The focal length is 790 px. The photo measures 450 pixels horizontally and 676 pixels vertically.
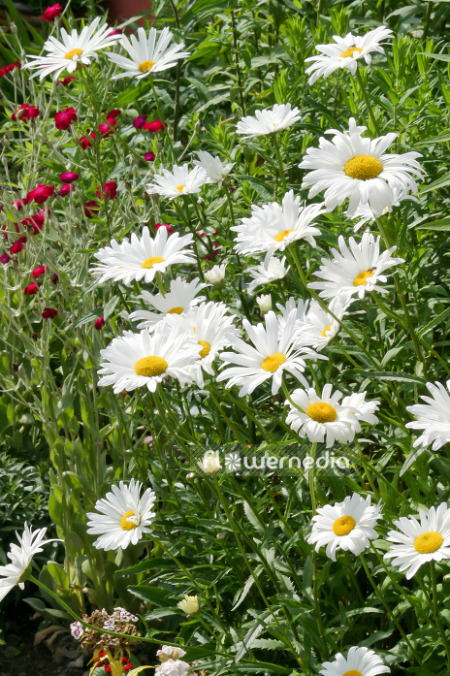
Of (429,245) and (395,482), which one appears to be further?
(429,245)

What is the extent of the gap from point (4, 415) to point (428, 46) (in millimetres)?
2310

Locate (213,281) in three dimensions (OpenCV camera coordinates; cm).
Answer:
(-3, -16, 229)

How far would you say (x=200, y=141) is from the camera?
3346 millimetres

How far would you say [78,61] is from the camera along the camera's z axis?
2.40 meters

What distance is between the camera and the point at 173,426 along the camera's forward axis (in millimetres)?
2374

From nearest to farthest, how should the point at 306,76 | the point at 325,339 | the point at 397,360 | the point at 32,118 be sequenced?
1. the point at 325,339
2. the point at 397,360
3. the point at 306,76
4. the point at 32,118

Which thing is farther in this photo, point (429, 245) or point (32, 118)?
point (32, 118)

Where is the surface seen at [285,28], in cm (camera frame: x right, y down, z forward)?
(22, -114, 289)

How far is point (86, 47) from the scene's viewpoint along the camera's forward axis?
2387 millimetres

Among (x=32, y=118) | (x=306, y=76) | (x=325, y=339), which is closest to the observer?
(x=325, y=339)

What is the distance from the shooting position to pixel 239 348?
5.48ft

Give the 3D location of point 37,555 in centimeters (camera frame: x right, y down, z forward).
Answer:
(-74, 85, 311)

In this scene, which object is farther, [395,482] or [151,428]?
[151,428]

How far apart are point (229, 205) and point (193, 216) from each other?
39cm

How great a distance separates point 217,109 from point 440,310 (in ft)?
7.37

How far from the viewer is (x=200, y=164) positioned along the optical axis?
2615 millimetres

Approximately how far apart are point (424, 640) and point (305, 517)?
1.50 ft

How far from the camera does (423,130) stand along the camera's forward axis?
230cm

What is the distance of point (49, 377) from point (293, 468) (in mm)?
1434

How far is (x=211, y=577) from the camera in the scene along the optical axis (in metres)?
2.20

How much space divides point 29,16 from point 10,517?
20.0 ft

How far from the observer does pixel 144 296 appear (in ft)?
6.66
